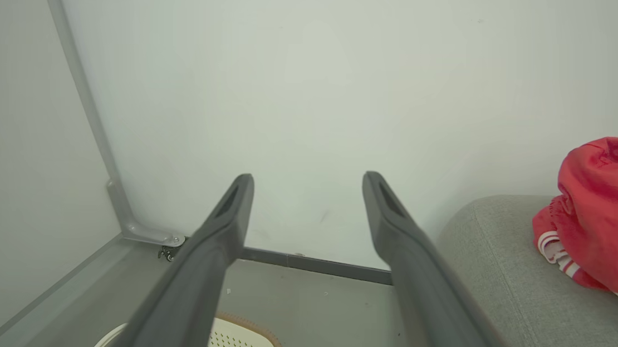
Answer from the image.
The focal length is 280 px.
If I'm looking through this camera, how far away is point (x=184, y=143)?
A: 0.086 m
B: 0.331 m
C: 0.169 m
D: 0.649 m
D
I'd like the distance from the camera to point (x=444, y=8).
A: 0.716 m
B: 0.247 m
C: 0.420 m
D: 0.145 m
C
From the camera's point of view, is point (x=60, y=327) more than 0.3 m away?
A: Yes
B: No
A
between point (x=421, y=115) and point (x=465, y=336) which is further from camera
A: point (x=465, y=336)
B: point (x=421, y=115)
B
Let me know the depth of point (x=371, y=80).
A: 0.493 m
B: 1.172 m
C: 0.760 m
A
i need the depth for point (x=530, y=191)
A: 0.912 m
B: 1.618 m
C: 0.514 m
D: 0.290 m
C
